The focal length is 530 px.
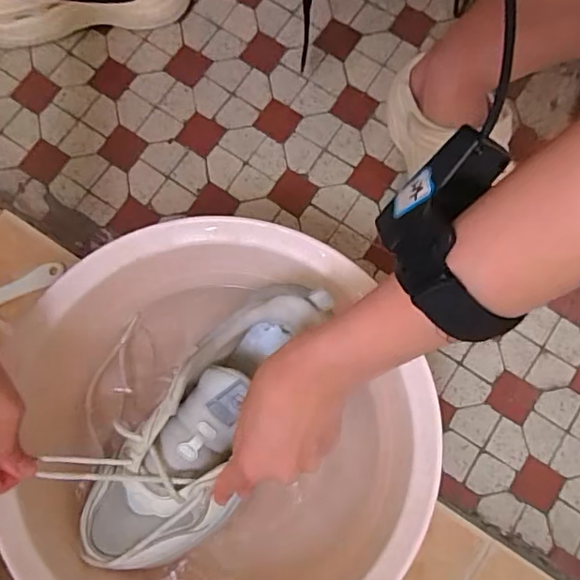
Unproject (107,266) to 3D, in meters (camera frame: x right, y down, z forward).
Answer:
(-0.151, -0.017, 0.447)

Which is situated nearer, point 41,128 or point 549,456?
point 549,456

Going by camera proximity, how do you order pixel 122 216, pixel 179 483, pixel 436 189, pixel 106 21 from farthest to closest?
pixel 106 21 → pixel 122 216 → pixel 179 483 → pixel 436 189

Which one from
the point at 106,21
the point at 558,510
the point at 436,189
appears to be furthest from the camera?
the point at 106,21

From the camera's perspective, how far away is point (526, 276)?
8.38 inches

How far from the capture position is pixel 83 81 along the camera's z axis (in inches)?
25.18

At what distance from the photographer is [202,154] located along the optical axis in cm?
61.0

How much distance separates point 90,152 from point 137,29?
6.32 inches

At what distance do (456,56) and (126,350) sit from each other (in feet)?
1.286

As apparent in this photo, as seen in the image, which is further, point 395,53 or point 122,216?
point 395,53

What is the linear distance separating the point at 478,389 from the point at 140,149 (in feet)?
1.448

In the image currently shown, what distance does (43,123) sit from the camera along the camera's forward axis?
2.047 ft

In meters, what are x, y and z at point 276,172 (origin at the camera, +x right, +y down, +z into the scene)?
(-0.014, -0.122, 0.601)

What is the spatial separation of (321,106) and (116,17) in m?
0.253

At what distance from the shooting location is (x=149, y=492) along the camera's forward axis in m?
0.395

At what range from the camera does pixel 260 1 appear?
66.7 centimetres

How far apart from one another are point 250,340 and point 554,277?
29.0cm

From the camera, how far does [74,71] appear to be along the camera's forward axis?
0.642 metres

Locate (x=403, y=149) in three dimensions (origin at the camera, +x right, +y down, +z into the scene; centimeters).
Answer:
(11.6, -14.0, 57.6)

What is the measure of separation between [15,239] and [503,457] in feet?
1.798

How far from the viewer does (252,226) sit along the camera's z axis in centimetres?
45.2

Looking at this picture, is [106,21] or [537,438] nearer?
[537,438]

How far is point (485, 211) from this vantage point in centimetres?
22.0
